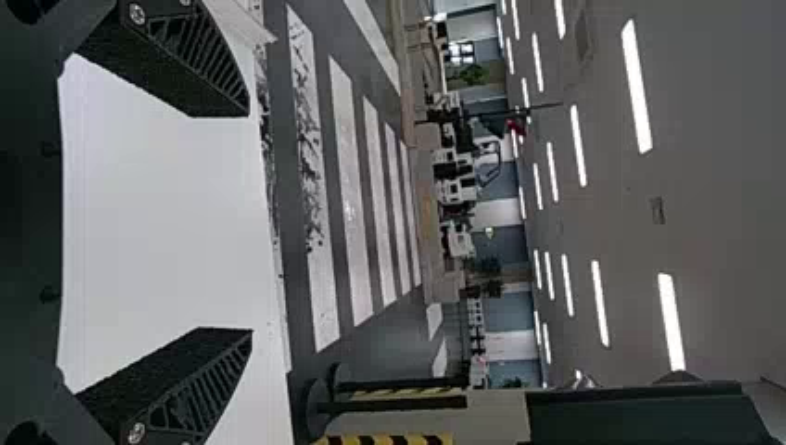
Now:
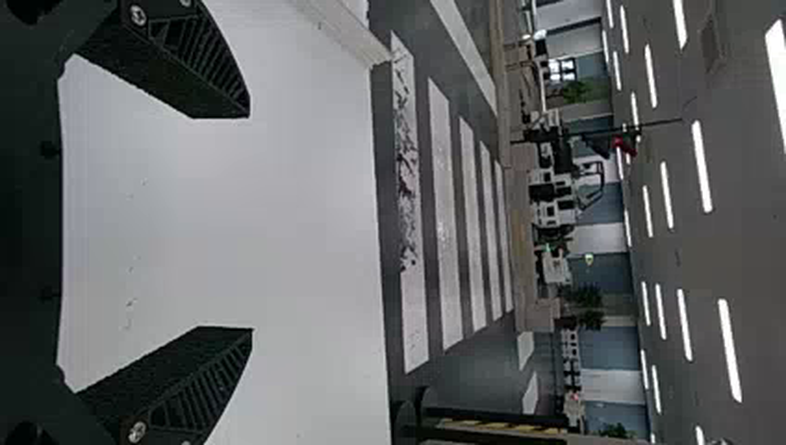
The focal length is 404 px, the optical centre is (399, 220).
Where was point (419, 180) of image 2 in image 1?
[323, 161]
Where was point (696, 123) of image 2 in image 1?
[573, 107]
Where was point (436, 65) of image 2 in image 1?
[337, 43]
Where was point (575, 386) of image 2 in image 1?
[480, 349]
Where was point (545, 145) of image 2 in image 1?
[447, 125]
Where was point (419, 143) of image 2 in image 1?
[322, 123]
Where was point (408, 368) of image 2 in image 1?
[319, 346]
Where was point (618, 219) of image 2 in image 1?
[514, 195]
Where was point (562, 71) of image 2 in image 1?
[462, 54]
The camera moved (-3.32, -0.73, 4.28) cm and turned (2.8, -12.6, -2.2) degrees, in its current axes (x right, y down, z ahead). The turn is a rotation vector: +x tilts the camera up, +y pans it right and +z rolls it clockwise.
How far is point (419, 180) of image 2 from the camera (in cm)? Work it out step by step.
Match in image 1: (323, 161)
Lens distortion: small
Without the rotation = (323, 161) rotated by (-2.8, 12.6, 2.2) degrees = (415, 181)
Parallax in x = 415 − 419 = -4 px, too small to triangulate
Depth by eye ≈ 299.7 cm
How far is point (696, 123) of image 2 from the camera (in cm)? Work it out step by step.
Match in image 1: (573, 107)
Lens distortion: small
Without the rotation = (573, 107) rotated by (-2.8, 12.6, 2.2) degrees = (693, 124)
Parallax in x = 693 − 696 = -3 px, too small to triangulate
Depth by eye ≈ 542.7 cm
